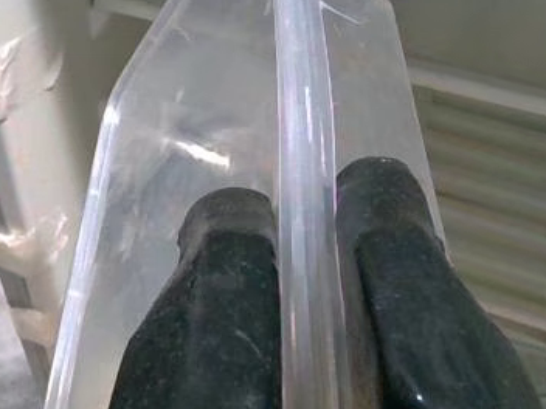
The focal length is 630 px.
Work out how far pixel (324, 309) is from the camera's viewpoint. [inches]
approximately 3.0 inches

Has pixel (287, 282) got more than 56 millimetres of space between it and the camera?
yes

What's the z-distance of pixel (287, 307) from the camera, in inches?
approximately 3.0 inches

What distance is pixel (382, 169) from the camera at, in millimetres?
approximately 90 millimetres

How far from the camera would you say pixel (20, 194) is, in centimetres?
approximately 32.0 centimetres

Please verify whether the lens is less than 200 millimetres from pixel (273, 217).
yes

